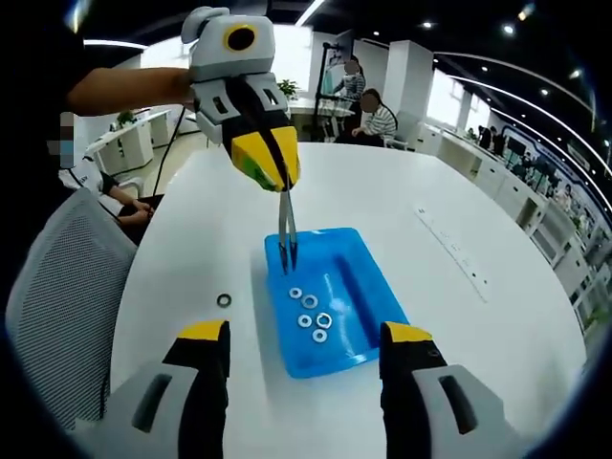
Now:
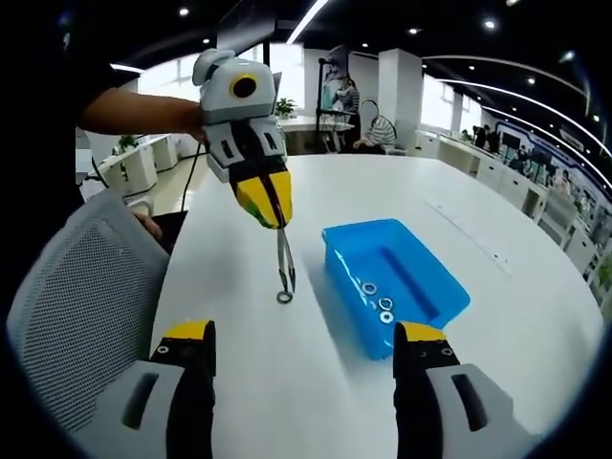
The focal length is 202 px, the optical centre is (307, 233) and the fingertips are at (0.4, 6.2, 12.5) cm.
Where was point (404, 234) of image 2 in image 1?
[359, 244]
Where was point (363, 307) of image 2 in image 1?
[294, 323]
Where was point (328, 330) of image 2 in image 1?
[258, 344]
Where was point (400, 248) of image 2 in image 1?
[353, 258]
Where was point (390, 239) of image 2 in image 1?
[346, 248]
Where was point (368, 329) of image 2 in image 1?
[292, 348]
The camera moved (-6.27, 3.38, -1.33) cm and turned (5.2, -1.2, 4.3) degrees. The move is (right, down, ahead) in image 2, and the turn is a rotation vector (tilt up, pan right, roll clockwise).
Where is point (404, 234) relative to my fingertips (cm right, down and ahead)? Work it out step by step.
In image 1: (359, 244)
Lens distortion: too large to triangulate
Depth ~ 26.2 cm
Right of the camera ~ 13.8 cm
Down from the camera ~ 0.2 cm
Offset = (right, down, depth) - fingertips = (13.8, 0.2, 26.2) - (0.4, 6.2, 12.5) = (13.4, -6.0, 13.7) cm
Between the fingers? no
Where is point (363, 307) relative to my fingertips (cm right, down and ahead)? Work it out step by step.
In image 1: (294, 323)
Lens distortion: too large to triangulate
Depth ~ 16.9 cm
Right of the camera ~ 5.1 cm
Down from the camera ~ 6.7 cm
Offset = (right, down, depth) - fingertips = (5.1, 6.7, 16.9) - (0.4, 6.2, 12.5) = (4.7, 0.5, 4.4) cm
Between the fingers? no
